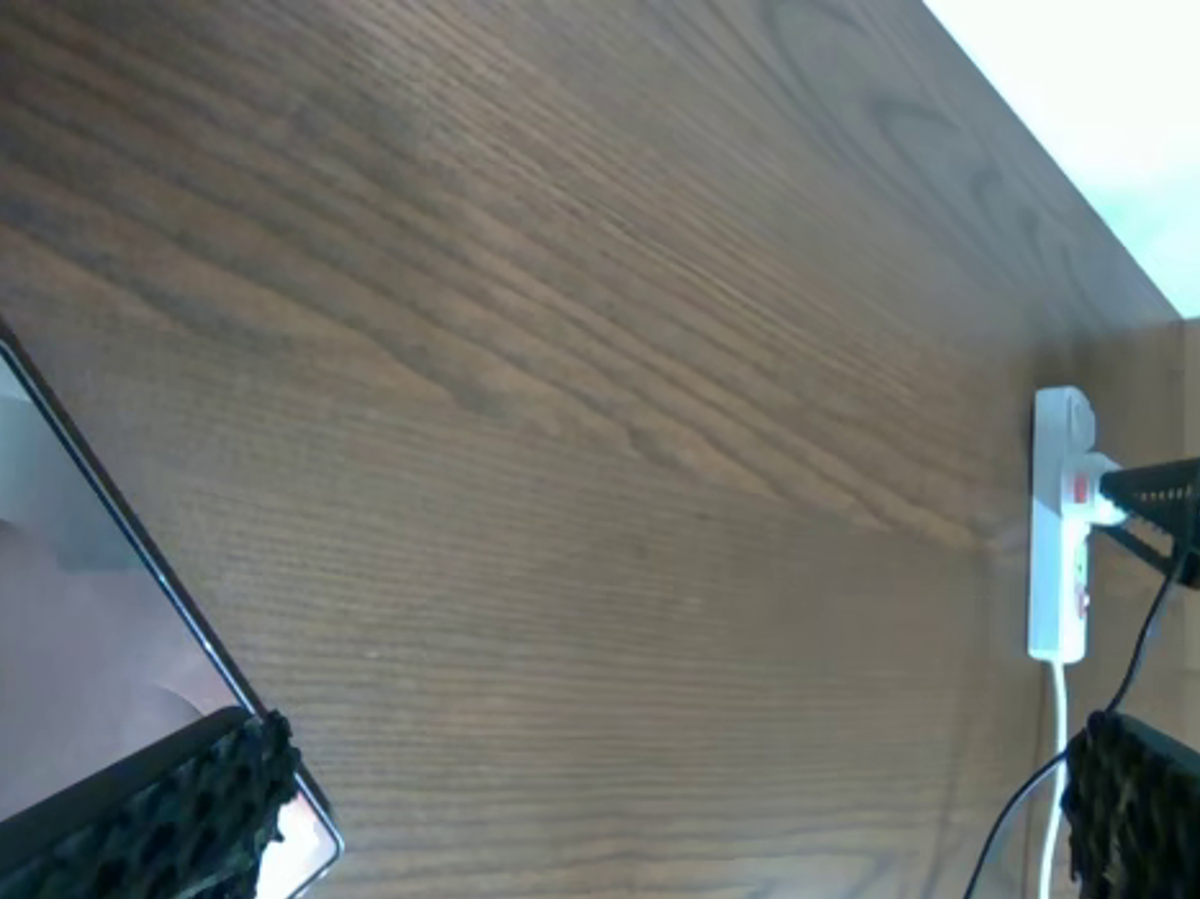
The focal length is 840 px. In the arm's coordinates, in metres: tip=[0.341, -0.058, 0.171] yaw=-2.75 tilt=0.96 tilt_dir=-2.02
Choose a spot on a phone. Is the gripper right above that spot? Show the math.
Phone: pixel (37, 653)
Going straight down, the gripper lands at: (188, 648)
Offset right in the image: about -0.031 m
Offset up in the image: about 0.001 m
Image right, in the arm's axes = (cos(yaw), sin(yaw)) = (cos(-2.75), sin(-2.75)) = (-0.924, -0.382)
Image up, in the arm's axes = (-sin(yaw), cos(yaw)) = (0.382, -0.924)
Move = offset right * image right + offset up * image up = -0.031 * (-0.924, -0.382) + 0.001 * (0.382, -0.924) = (0.029, 0.011) m
New position = tip + move = (0.341, -0.058) + (0.029, 0.011) = (0.370, -0.047) m
Distance to move = sqrt(0.029^2 + 0.011^2) = 0.031 m
Lined up (within 0.02 m)? 0.031 >= 0.02, so no
